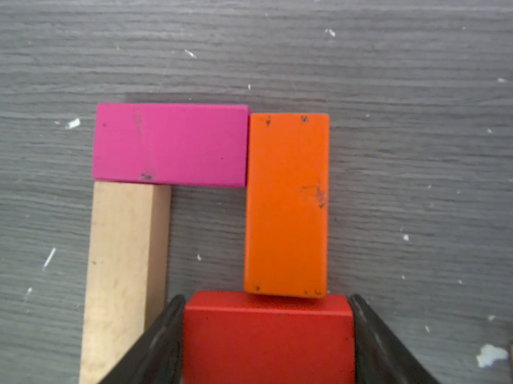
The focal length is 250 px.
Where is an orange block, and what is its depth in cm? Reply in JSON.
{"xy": [285, 204], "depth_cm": 8.5}
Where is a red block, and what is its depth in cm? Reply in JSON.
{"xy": [268, 341], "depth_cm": 7.9}
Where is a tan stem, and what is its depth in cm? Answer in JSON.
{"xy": [123, 267], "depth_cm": 9.0}
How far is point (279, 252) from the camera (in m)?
0.084
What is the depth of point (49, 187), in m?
0.110
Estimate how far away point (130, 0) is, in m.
0.111
